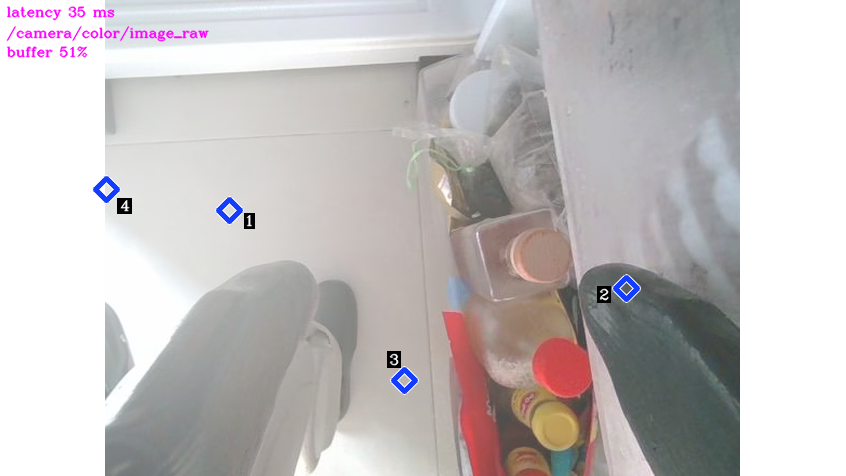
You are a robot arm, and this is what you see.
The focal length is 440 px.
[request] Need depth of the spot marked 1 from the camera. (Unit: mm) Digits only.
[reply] 626
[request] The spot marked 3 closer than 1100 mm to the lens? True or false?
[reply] true
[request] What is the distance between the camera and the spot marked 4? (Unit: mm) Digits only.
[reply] 611
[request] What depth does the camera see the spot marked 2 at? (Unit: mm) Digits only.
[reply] 85
